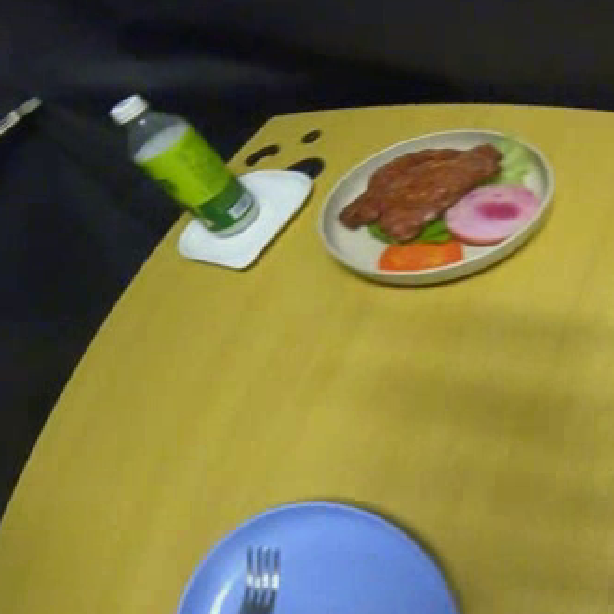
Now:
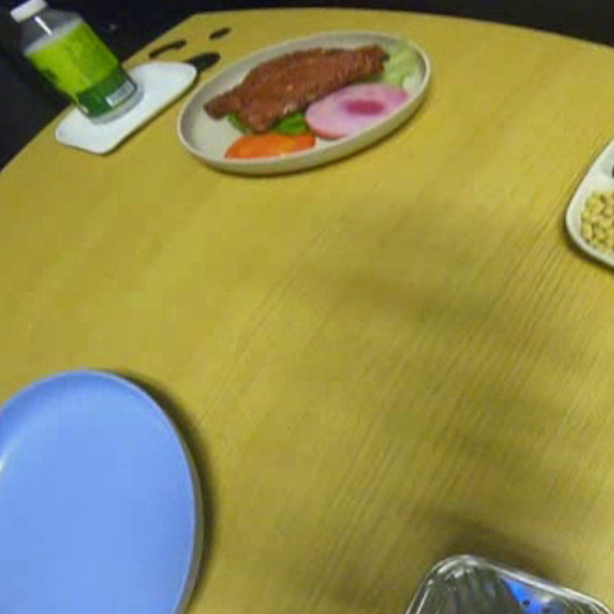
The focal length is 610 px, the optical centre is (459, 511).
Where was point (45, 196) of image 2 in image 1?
[189, 313]
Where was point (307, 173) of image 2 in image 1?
[466, 281]
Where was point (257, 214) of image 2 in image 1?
[427, 324]
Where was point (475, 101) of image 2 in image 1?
[593, 192]
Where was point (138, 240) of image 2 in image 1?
[311, 356]
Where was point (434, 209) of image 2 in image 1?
[594, 306]
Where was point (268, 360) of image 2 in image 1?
[482, 459]
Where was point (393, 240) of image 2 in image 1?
[567, 339]
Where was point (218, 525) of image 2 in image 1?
out of view
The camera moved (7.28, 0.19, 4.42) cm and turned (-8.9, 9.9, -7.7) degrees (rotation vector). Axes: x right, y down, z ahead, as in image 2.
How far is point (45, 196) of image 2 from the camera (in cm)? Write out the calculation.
In image 1: (189, 313)
Lens distortion: too large to triangulate
Estimated depth ≈ 40.7 cm
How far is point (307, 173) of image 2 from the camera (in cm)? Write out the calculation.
In image 1: (466, 281)
Lens distortion: too large to triangulate
Estimated depth ≈ 38.0 cm
